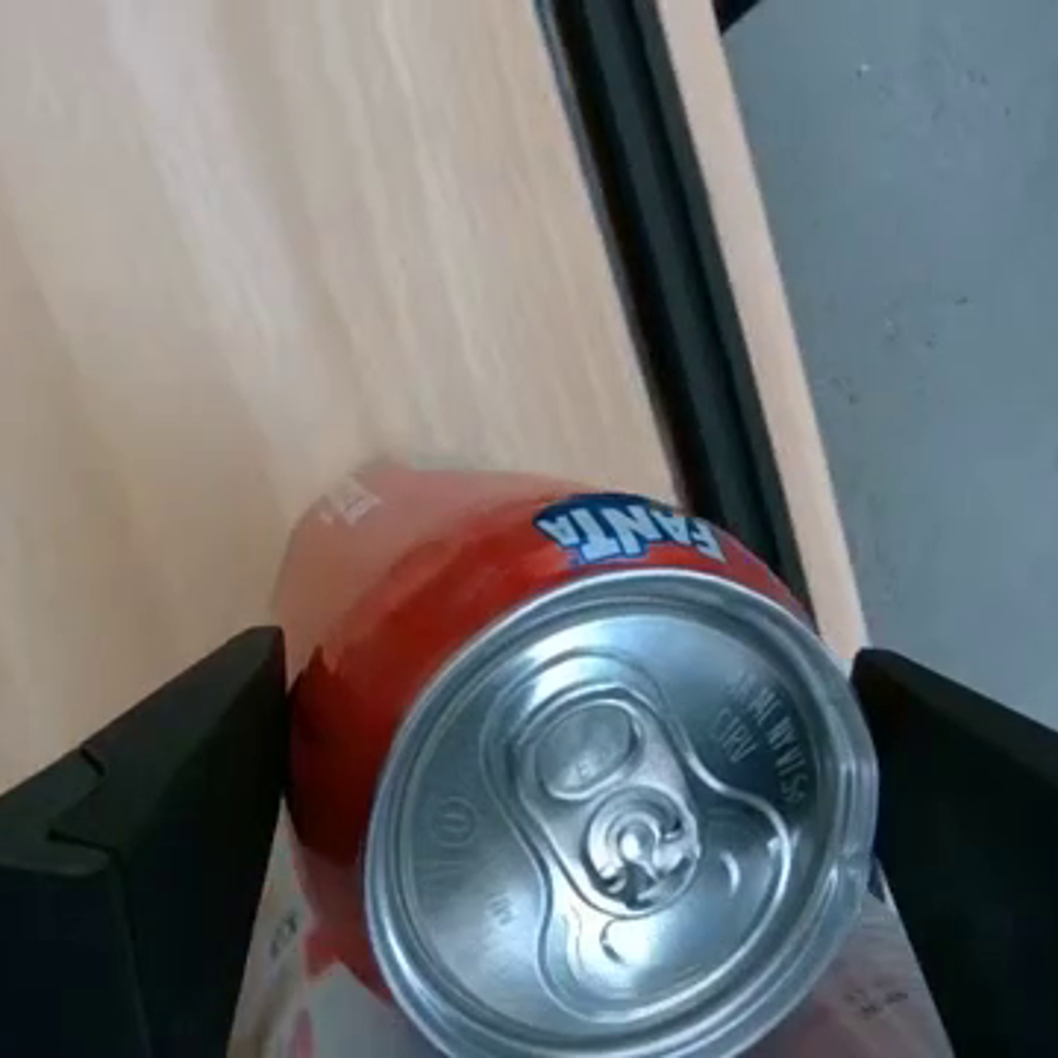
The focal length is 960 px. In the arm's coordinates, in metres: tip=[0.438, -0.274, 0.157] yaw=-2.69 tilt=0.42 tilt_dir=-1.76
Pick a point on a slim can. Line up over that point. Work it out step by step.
Slim can: pixel (586, 762)
Going straight down, the gripper lands at: (586, 696)
Error right in the picture ≈ -0.007 m
Error up in the picture ≈ -0.003 m
Picture right, in the arm's axes = (cos(yaw), sin(yaw)) = (cos(-2.69), sin(-2.69)) = (-0.900, -0.436)
Picture up, in the arm's axes = (-sin(yaw), cos(yaw)) = (0.436, -0.900)
Move = error right × picture right + error up × picture up = -0.007 × (-0.900, -0.436) + (-0.003) × (0.436, -0.900) = (0.005, 0.006) m
New position = tip + move = (0.438, -0.274) + (0.005, 0.006) = (0.443, -0.268) m
Distance to move = √(0.005² + 0.006²) = 0.008 m
Lined up before moving (within 0.02 m)? 0.008 < 0.02, so yes
